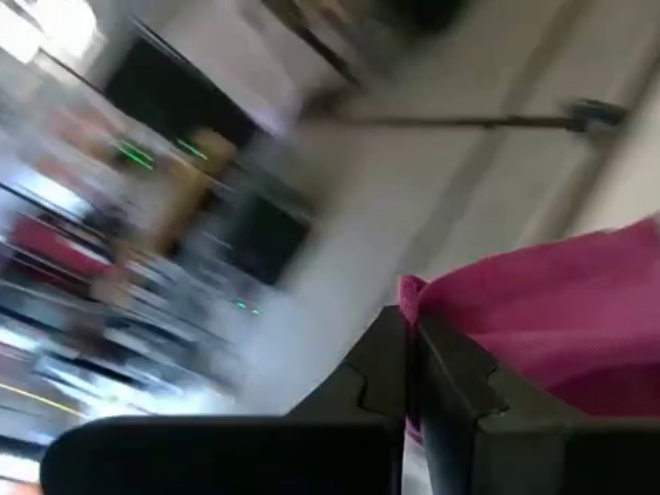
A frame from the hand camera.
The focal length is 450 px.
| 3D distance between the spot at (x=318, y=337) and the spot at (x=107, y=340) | 6.1 feet |
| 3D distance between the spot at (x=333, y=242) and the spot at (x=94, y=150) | 6.2 feet |
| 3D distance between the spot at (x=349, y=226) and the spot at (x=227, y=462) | 9.7 feet |
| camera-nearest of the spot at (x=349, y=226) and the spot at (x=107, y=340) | The spot at (x=349, y=226) |
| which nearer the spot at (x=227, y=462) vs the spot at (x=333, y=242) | The spot at (x=227, y=462) |
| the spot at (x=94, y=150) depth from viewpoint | 11.0 feet |
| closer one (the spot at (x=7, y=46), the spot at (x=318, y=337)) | The spot at (x=318, y=337) |
